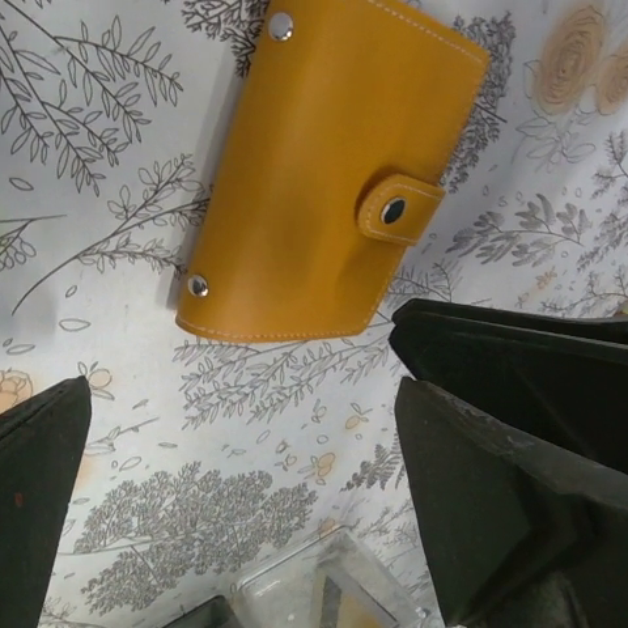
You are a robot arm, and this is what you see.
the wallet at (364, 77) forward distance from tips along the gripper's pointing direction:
65 millimeters.
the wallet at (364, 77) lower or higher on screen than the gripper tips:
Higher.
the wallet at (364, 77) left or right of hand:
Right.
